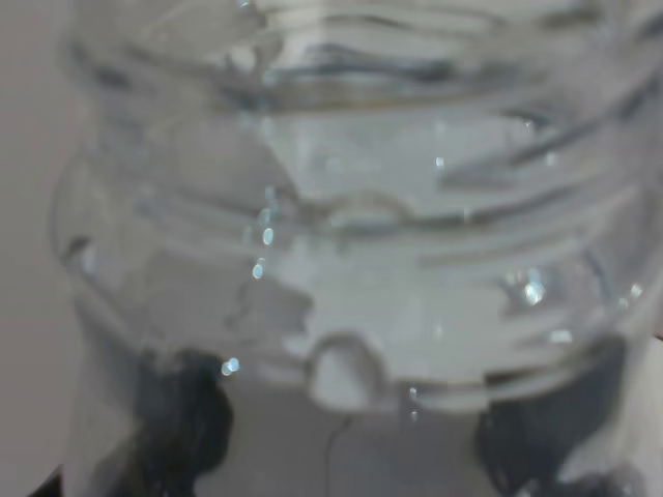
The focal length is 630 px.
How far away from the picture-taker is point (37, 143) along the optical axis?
252 millimetres

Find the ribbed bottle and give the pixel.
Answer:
(352, 238)

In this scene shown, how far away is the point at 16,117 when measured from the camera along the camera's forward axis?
252 millimetres

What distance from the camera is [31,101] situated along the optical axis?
255 mm
